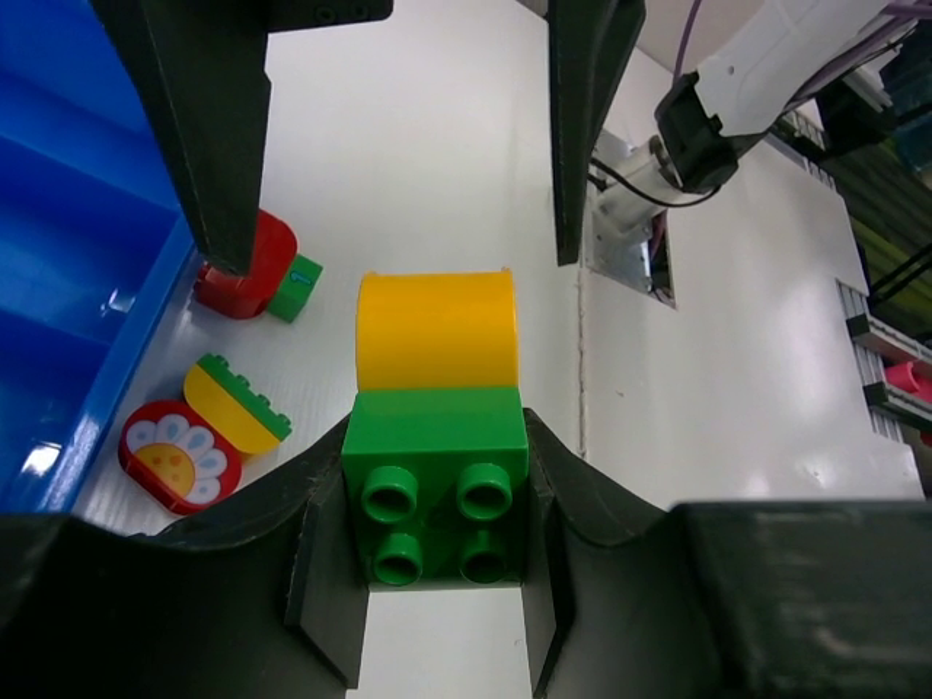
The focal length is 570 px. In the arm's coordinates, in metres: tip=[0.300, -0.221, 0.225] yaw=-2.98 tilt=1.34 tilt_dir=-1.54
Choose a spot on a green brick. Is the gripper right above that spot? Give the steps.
Green brick: pixel (437, 474)
Spot straight below the gripper: (445, 421)
Gap right in the picture ≈ -0.019 m
Gap up in the picture ≈ -0.022 m
Picture right, in the arm's axes = (cos(yaw), sin(yaw)) = (cos(-2.98), sin(-2.98)) = (-0.987, -0.161)
Picture up, in the arm's axes = (-sin(yaw), cos(yaw)) = (0.161, -0.987)
Move = gap right × picture right + gap up × picture up = -0.019 × (-0.987, -0.161) + (-0.022) × (0.161, -0.987) = (0.015, 0.025) m
Goal = tip + move = (0.300, -0.221) + (0.015, 0.025) = (0.315, -0.196) m
Length of the move = √(0.015² + 0.025²) = 0.029 m
Lined up (within 0.02 m)? 0.029 ≥ 0.02, so no
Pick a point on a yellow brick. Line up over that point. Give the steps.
Yellow brick: pixel (437, 328)
Spot straight below the gripper: (445, 421)
Gap right in the picture ≈ -0.020 m
Gap up in the picture ≈ 0.007 m
Picture right, in the arm's axes = (cos(yaw), sin(yaw)) = (cos(-2.98), sin(-2.98)) = (-0.987, -0.161)
Picture up, in the arm's axes = (-sin(yaw), cos(yaw)) = (0.161, -0.987)
Move = gap right × picture right + gap up × picture up = -0.020 × (-0.987, -0.161) + 0.007 × (0.161, -0.987) = (0.021, -0.004) m
Goal = tip + move = (0.300, -0.221) + (0.021, -0.004) = (0.321, -0.225) m
Length of the move = √(0.021² + (-0.004)²) = 0.021 m
Lined up before moving (within 0.02 m)? 0.021 ≥ 0.02, so no
